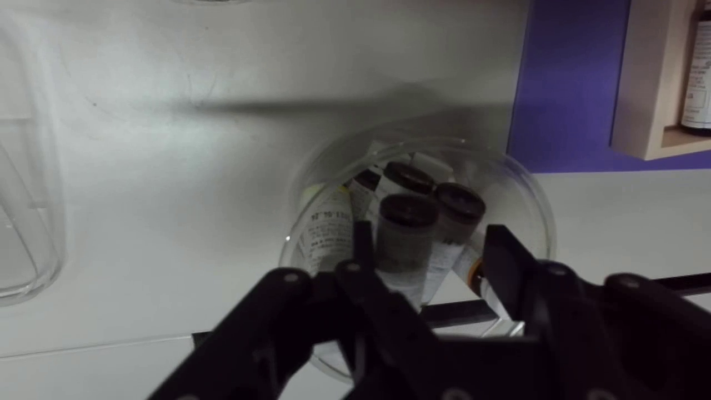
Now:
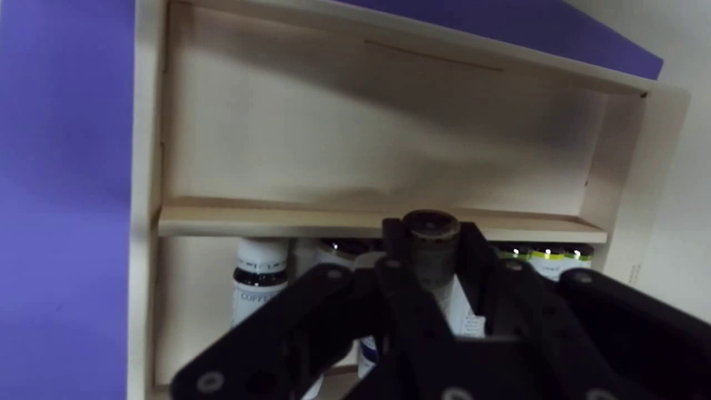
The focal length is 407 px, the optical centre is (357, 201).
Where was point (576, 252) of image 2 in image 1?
out of view
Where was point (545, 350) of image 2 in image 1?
on the gripper
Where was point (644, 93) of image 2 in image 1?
out of view
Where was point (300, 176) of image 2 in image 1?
out of view
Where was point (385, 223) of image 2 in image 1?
on the gripper
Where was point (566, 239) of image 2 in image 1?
out of view
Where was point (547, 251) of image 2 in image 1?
out of view
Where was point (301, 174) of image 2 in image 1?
out of view
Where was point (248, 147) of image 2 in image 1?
out of view
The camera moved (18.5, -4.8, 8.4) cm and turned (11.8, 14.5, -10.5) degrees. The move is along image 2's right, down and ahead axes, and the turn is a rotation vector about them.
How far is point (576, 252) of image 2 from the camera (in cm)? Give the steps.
Match in image 1: out of view, so can't triangulate
Depth ≈ 24.1 cm
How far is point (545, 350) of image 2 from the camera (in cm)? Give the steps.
Match in image 1: it moves with the camera, so can't triangulate
Depth ≈ 8.4 cm
